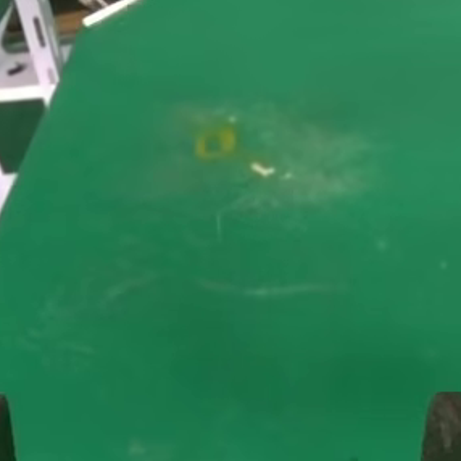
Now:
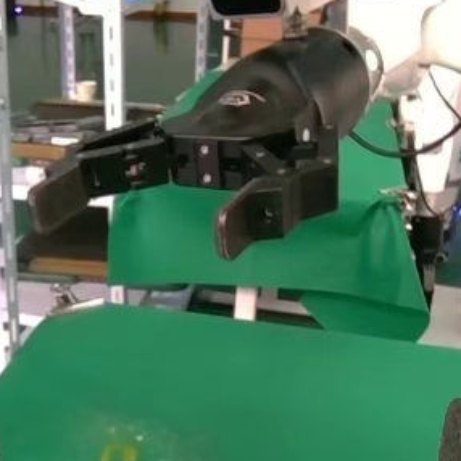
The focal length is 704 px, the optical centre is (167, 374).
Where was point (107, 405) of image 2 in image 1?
[183, 95]
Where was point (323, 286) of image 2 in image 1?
out of view
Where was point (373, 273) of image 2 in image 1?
out of view
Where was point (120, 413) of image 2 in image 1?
[200, 100]
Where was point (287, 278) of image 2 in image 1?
out of view
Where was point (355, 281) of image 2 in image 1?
out of view
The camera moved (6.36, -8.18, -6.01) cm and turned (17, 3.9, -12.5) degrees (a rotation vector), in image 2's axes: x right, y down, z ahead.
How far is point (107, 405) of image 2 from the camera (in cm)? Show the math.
In image 1: (183, 95)
Lens distortion: small
With the camera's turn undone = (183, 95) rotated by (-17, -3.9, 12.5) degrees = (170, 320)
Disparity in y = 320 - 405 = -85 px
Pixels from centre = 320 - 374 = -54 px
Depth = (focal length * move down - pixels from centre * move ahead) / disparity = (704 * (-8.18) - (-54) * (-6.01)) / (-85) = (-5758.72 - 324.54) / (-85) = -6083.26 / (-85) = 71.6 cm
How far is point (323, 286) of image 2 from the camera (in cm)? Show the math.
In image 1: out of view, so can't triangulate
Depth ≈ 144.1 cm
